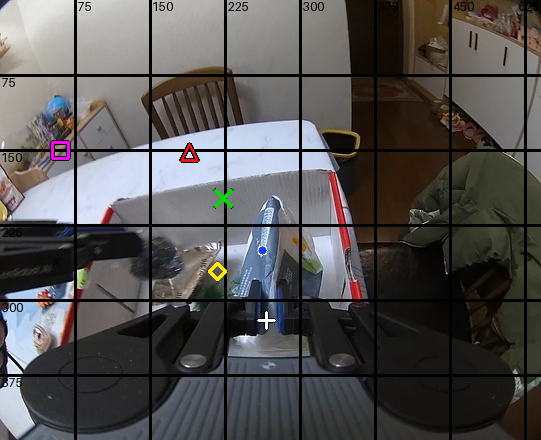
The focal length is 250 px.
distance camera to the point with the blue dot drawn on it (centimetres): 13.9
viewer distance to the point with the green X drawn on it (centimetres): 27.9
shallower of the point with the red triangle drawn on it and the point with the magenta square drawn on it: point with the red triangle drawn on it
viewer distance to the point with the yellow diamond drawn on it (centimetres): 32.0
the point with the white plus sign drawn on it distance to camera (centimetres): 12.1
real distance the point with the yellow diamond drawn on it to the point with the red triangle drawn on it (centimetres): 31.4
